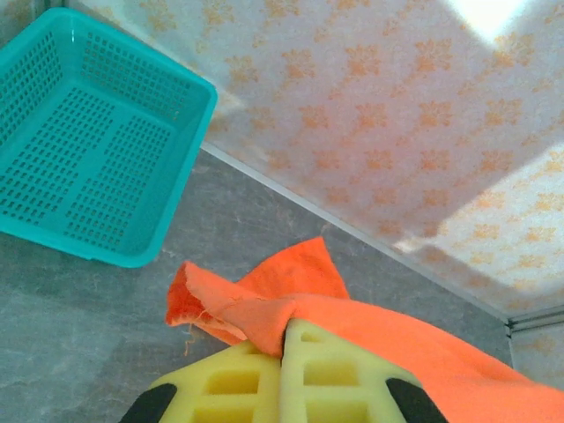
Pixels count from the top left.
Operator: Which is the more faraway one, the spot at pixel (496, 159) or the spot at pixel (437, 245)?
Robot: The spot at pixel (437, 245)
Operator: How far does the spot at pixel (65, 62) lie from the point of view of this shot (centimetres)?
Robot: 53.8 cm
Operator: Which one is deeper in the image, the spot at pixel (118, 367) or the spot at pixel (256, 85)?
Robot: The spot at pixel (256, 85)
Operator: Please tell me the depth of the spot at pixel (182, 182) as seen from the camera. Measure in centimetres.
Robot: 46.4 cm
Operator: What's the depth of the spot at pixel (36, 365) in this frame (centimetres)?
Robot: 38.4 cm
